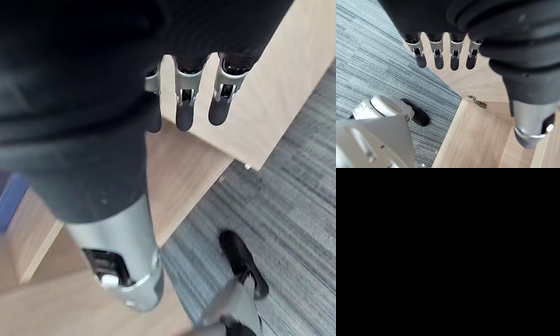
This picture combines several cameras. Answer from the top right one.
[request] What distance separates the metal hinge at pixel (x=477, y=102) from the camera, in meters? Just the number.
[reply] 0.493
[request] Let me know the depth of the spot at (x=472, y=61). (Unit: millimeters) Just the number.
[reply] 149
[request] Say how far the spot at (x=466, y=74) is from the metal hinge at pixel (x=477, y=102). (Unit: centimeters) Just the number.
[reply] 19.6
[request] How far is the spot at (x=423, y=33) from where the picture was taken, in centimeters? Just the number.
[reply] 30.9
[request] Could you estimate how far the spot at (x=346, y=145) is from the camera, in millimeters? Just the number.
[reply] 124
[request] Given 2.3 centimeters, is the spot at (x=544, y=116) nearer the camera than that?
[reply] No
